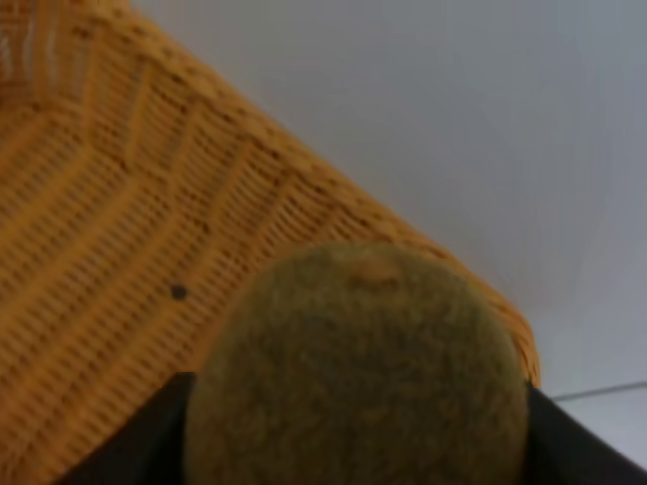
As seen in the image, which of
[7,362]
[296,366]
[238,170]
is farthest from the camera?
[238,170]

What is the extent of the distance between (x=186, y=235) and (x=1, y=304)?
0.08 metres

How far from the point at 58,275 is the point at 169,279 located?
0.144ft

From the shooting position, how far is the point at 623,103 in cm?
27.2

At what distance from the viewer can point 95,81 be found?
266 millimetres

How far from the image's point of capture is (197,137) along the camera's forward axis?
263 millimetres

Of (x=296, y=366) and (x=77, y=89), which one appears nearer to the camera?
(x=296, y=366)

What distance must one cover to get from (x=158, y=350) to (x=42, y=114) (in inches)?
4.68

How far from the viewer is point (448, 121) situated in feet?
0.94

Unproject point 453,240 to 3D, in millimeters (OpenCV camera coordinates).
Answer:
(62, -2, 299)

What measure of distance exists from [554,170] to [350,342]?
229 millimetres

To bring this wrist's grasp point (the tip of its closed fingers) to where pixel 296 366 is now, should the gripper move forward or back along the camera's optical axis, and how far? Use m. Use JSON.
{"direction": "back", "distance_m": 0.035}

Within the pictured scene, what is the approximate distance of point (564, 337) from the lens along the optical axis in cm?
31.0

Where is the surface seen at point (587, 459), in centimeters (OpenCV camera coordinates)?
(3.7, 3.0, 8.7)

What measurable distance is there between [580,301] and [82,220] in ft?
0.77

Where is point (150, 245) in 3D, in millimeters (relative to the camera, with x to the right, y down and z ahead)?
(-77, 0, 271)

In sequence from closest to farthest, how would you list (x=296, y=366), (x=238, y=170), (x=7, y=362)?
(x=296, y=366) < (x=7, y=362) < (x=238, y=170)

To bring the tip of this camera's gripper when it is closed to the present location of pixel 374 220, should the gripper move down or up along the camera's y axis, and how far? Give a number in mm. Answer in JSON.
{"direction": "up", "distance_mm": 40}

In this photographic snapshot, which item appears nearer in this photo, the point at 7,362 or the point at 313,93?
the point at 7,362

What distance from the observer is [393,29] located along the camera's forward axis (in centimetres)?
27.7

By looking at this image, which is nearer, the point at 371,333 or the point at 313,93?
the point at 371,333

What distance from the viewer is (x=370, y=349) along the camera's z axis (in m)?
0.09

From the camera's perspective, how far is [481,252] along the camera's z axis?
0.30 meters

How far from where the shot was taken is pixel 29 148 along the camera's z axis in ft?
0.89

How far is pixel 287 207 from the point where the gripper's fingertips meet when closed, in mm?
154

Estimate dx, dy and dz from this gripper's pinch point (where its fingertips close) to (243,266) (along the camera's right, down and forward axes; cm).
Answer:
(-4.1, -2.0, 16.3)

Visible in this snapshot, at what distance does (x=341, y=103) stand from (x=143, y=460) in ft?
0.72
